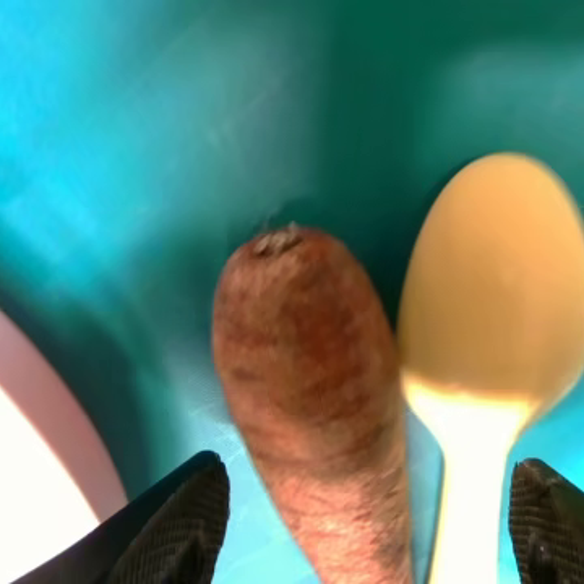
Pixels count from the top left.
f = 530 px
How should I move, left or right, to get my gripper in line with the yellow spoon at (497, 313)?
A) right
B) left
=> A
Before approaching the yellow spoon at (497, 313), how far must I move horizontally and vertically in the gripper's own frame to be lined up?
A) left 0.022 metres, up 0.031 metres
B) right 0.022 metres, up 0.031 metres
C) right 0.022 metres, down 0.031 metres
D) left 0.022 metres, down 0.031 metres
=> B
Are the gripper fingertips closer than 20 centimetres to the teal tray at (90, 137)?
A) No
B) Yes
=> B
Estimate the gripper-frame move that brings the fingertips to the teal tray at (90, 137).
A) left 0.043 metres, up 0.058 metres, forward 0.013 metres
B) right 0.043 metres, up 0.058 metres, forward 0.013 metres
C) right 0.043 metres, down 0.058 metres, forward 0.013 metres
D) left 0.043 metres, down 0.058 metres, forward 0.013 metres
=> A
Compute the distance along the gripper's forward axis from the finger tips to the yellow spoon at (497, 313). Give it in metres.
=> 0.006 metres
